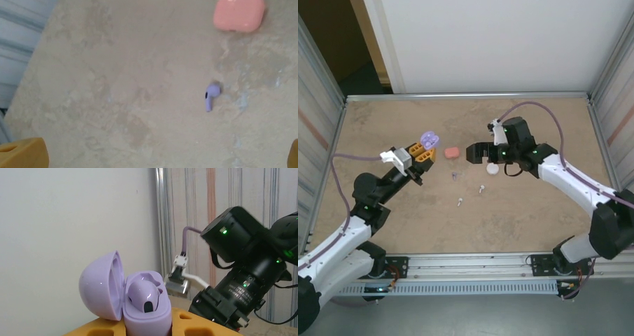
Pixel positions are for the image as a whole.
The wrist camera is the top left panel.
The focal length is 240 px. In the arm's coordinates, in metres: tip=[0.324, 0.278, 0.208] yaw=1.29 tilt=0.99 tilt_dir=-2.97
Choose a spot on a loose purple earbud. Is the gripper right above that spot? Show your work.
Loose purple earbud: pixel (211, 95)
Going straight down, the gripper lands at: (271, 155)
Offset right in the picture ≈ -0.057 m
Offset up in the picture ≈ 0.067 m
Picture right, in the arm's axes = (cos(yaw), sin(yaw)) = (cos(1.29), sin(1.29)) = (0.277, 0.961)
Picture up, in the arm's axes = (-sin(yaw), cos(yaw)) = (-0.961, 0.277)
Move = offset right × picture right + offset up × picture up = -0.057 × (0.277, 0.961) + 0.067 × (-0.961, 0.277) = (-0.080, -0.036) m
Target = tip + move = (0.324, 0.278) + (-0.080, -0.036) = (0.244, 0.242) m
Distance to move = √((-0.080)² + (-0.036)²) = 0.088 m
Lined up (within 0.02 m)? 0.088 ≥ 0.02, so no
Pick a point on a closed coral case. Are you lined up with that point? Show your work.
Closed coral case: pixel (239, 13)
Going straight down, the gripper lands at: (271, 155)
Offset right in the picture ≈ -0.006 m
Offset up in the picture ≈ 0.155 m
Picture right, in the arm's axes = (cos(yaw), sin(yaw)) = (cos(1.29), sin(1.29)) = (0.277, 0.961)
Picture up, in the arm's axes = (-sin(yaw), cos(yaw)) = (-0.961, 0.277)
Move = offset right × picture right + offset up × picture up = -0.006 × (0.277, 0.961) + 0.155 × (-0.961, 0.277) = (-0.151, 0.037) m
Target = tip + move = (0.324, 0.278) + (-0.151, 0.037) = (0.173, 0.315) m
Distance to move = √((-0.151)² + 0.037²) = 0.155 m
Lined up (within 0.02 m)? 0.155 ≥ 0.02, so no
